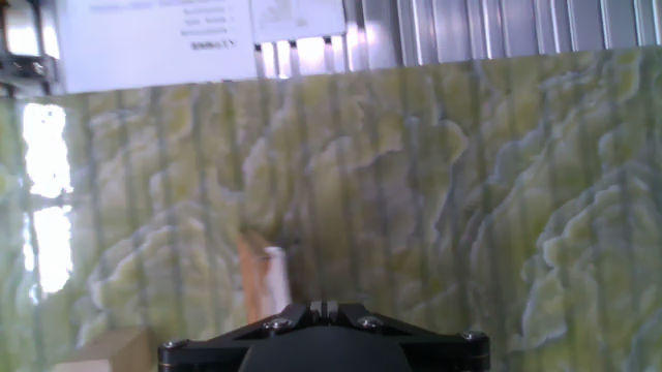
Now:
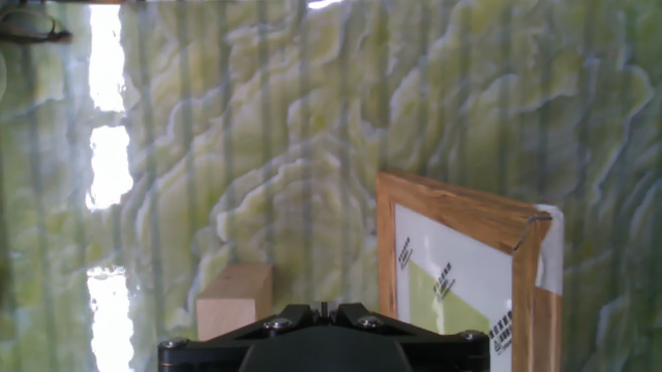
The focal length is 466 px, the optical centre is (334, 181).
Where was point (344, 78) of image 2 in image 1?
[200, 150]
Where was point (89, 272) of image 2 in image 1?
out of view
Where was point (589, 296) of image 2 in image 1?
[440, 326]
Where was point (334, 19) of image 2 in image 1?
[184, 101]
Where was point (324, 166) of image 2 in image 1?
[189, 231]
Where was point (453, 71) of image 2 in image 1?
[295, 137]
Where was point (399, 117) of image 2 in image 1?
[252, 180]
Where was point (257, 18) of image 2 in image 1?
[115, 105]
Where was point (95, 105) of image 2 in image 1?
out of view
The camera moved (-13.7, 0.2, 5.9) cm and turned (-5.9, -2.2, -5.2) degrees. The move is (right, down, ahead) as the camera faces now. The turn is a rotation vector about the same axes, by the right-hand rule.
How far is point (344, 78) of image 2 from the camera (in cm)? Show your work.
Same point in image 1: (200, 150)
Lens distortion: small
With the camera's turn undone = (200, 150) rotated by (5.9, 2.2, 5.2) degrees = (223, 91)
Shift in x = 223 - 344 = -121 px
Pixels from centre = 223 - 334 = -111 px
Depth = (focal length × move right - pixels from centre × move ahead) / shift = (466 × (-13.7) - (-111) × 5.9) / (-121) = (-6384.2 - (-654.9)) / (-121) = -5729.3 / (-121) = 47.3 cm
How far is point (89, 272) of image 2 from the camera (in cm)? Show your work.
Same point in image 1: out of view, so can't triangulate
Estimated depth ≈ 49.8 cm
